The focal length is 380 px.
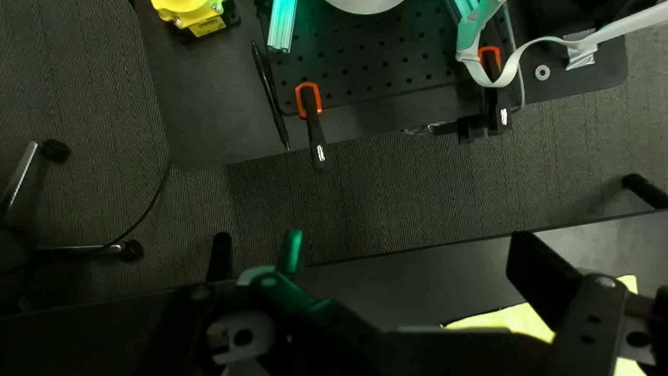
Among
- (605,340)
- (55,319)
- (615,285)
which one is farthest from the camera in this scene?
(55,319)

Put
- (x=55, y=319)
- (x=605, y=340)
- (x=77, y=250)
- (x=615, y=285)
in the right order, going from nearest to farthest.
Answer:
(x=605, y=340) < (x=615, y=285) < (x=55, y=319) < (x=77, y=250)

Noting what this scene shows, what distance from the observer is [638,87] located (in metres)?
1.309

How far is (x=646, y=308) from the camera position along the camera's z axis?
0.365 feet

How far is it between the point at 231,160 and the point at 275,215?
838 mm

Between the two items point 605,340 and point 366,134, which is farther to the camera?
point 366,134

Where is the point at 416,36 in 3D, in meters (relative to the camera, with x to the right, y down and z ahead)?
(0.102, -0.194, 0.485)

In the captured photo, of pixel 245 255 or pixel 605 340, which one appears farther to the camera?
pixel 245 255

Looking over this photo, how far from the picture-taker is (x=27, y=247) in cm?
91.0

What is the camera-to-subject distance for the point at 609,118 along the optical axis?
131.6 centimetres

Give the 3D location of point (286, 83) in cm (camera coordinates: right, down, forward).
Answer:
(-6.3, -13.5, 48.9)

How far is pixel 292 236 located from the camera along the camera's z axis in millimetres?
148

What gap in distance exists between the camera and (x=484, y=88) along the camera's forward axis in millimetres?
469

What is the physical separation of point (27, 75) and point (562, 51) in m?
1.570

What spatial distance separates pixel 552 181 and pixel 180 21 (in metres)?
1.297

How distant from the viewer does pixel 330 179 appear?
1321 mm

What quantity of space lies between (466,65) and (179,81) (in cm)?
35.9

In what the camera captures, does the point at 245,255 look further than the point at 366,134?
Yes

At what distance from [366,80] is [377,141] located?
830 mm

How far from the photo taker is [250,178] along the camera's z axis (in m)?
1.320

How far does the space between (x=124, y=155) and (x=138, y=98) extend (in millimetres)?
199

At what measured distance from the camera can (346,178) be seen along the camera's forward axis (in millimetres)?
1321

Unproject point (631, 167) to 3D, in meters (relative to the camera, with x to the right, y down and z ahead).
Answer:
(1.029, -0.076, 1.331)
